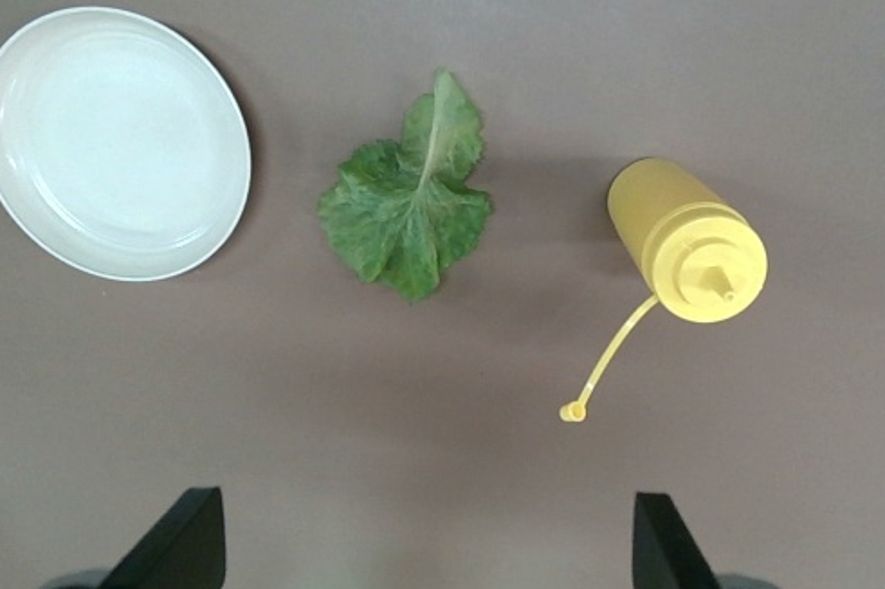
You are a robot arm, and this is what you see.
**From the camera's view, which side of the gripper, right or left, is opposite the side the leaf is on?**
right

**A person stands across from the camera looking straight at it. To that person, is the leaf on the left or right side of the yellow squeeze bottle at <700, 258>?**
right

